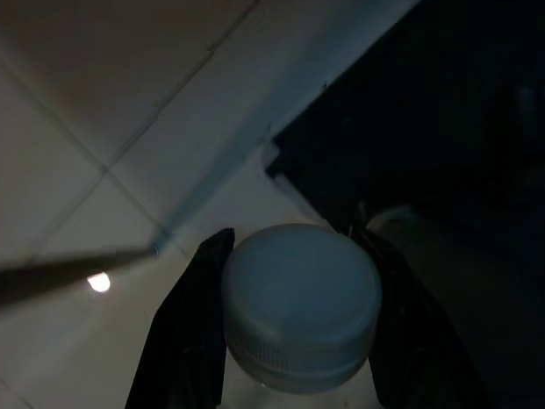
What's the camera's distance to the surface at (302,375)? Approx. 74 millimetres.
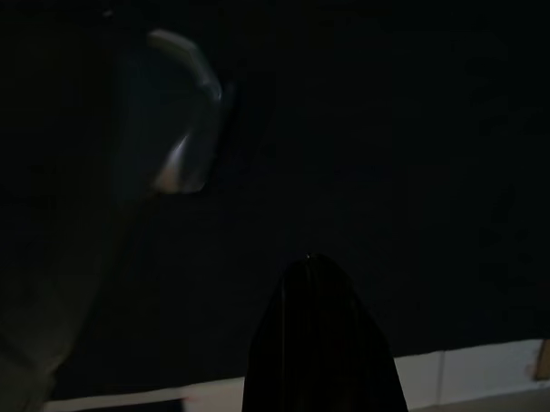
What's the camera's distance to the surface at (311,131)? Approx. 537 millimetres.
